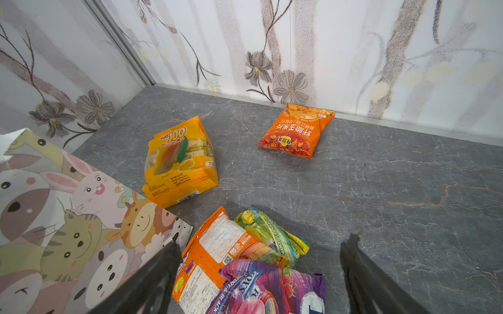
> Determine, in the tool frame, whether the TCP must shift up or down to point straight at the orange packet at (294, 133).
Move down.
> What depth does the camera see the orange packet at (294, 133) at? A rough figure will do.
Roughly 39cm from the viewpoint.
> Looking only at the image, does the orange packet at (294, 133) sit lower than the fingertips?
No.
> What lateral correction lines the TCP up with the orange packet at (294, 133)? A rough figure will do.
About 8cm right, I think.
